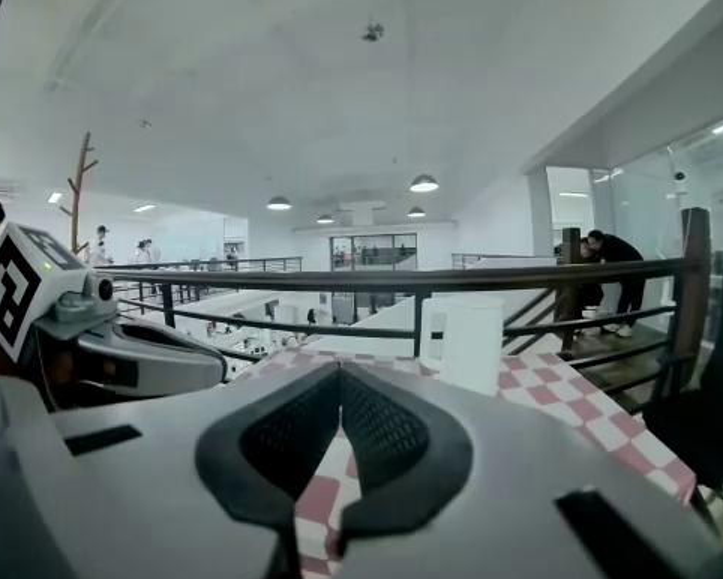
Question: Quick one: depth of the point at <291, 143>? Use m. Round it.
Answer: 3.77 m.

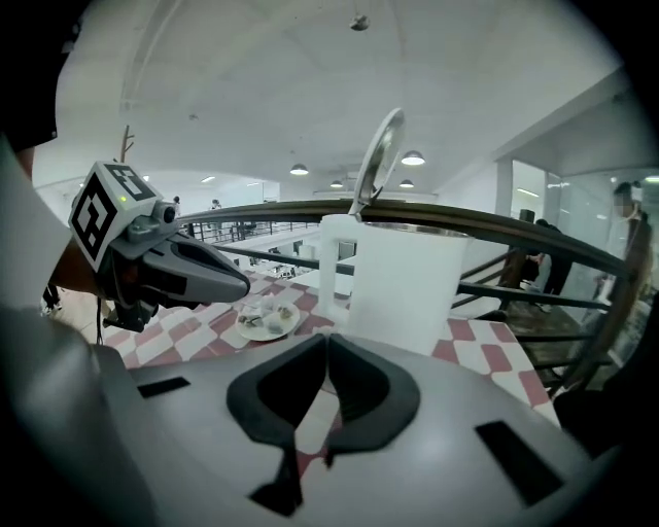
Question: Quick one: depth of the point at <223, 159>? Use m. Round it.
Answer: 3.29 m.

